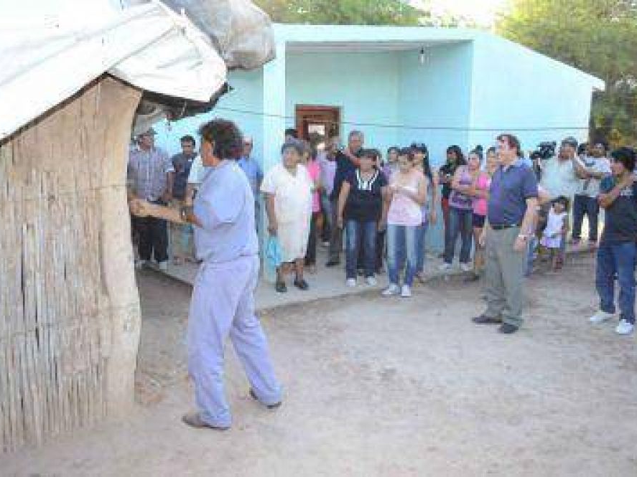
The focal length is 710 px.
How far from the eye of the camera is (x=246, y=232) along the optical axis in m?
4.32

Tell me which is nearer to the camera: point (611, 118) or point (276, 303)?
point (276, 303)

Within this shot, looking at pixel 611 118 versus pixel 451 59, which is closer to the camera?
pixel 451 59

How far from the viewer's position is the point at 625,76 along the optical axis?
19.1 meters

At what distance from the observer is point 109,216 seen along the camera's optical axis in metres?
4.30

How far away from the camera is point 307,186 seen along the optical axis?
771 cm

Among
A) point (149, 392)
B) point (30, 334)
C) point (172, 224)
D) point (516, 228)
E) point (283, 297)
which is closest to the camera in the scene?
point (30, 334)

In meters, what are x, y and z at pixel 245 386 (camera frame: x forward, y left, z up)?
(5.22, 0.54, -1.08)

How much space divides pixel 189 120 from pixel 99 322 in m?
6.67

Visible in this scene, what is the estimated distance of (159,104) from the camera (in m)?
5.08

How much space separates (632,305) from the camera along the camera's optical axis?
6.78 meters

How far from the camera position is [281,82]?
26.4 ft

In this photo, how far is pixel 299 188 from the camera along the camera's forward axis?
7617 millimetres

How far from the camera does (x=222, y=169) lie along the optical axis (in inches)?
167

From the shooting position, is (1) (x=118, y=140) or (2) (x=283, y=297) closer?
(1) (x=118, y=140)

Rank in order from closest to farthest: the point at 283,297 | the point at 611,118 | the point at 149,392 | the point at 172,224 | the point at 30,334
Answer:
the point at 30,334
the point at 149,392
the point at 283,297
the point at 172,224
the point at 611,118

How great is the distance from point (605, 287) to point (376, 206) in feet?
8.41

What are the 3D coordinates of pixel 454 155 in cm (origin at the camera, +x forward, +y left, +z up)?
(958, -182, 112)

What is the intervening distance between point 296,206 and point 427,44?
440 cm

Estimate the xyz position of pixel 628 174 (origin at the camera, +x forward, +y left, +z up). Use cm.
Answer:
(656, -285, 59)

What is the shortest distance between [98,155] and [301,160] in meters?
4.07

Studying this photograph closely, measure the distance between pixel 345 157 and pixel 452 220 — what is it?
1.64 m

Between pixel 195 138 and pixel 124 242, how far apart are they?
257 inches
